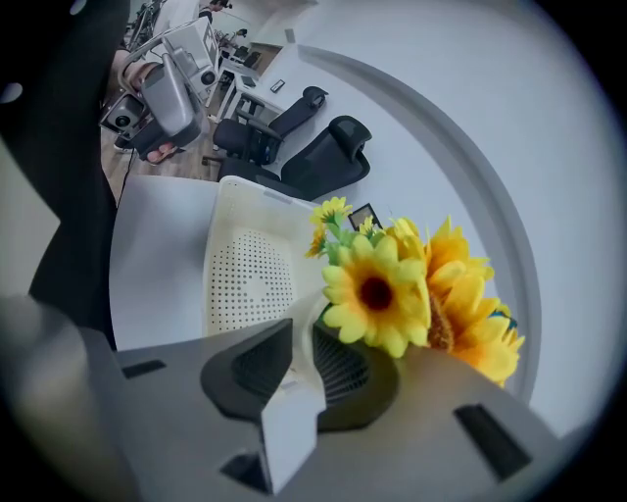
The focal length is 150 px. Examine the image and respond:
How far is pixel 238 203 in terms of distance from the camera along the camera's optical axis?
286 millimetres

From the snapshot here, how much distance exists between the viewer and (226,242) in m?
0.314

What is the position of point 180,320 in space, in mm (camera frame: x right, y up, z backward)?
(-224, -124, -195)

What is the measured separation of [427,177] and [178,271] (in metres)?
0.951

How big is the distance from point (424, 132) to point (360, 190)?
18.61 inches

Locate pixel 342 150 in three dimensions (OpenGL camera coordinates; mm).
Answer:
(180, 534, -704)

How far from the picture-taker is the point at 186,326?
19.8 centimetres

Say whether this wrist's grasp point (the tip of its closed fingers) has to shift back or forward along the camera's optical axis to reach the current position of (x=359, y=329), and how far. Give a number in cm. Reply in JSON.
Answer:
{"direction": "back", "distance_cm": 4.3}

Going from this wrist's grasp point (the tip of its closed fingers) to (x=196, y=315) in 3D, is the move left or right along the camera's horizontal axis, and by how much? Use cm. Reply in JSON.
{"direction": "left", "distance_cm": 19.7}

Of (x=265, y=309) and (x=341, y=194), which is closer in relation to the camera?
(x=265, y=309)

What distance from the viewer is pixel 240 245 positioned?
336mm

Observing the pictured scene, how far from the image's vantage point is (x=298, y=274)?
394 mm

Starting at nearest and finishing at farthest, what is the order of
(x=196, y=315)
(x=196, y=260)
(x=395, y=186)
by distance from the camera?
(x=196, y=315), (x=196, y=260), (x=395, y=186)

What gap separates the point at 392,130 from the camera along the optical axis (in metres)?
0.623

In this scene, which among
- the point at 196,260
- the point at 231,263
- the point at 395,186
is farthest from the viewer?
the point at 395,186

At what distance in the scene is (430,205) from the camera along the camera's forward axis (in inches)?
22.02

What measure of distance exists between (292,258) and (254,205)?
0.599ft

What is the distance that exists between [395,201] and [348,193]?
0.283 metres

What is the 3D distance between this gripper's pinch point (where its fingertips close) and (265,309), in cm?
24.0

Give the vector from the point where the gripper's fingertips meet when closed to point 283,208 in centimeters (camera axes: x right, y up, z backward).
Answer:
(-5.1, 14.7, -22.3)

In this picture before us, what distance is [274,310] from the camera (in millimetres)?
326

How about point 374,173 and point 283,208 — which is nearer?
point 283,208

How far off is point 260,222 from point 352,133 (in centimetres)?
66.0

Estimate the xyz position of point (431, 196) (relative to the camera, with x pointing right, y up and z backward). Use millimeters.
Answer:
(570, 245, -552)

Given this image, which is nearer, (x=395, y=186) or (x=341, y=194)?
(x=395, y=186)

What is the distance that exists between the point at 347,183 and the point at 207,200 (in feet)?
1.992

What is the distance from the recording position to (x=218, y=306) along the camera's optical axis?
0.250 metres
